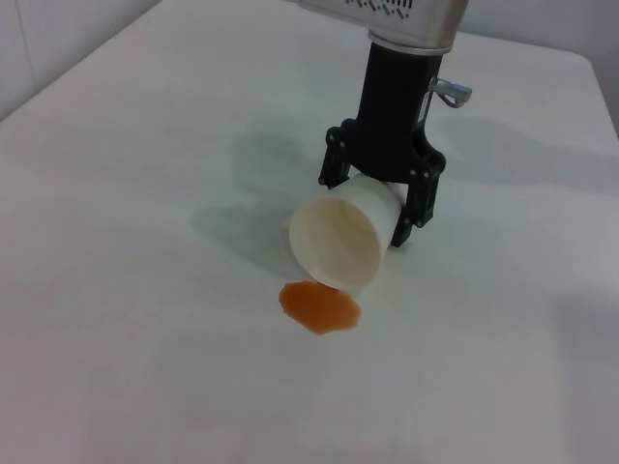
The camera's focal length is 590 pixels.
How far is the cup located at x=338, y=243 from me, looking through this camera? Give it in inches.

approx. 17.5in

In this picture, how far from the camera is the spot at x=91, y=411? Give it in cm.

approx. 33.4cm

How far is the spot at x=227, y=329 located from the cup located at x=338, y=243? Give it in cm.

approx. 11.0cm

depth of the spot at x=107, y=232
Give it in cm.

approx. 44.9cm

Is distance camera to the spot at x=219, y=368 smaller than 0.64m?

yes

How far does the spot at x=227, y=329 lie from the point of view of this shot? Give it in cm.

approx. 38.9cm

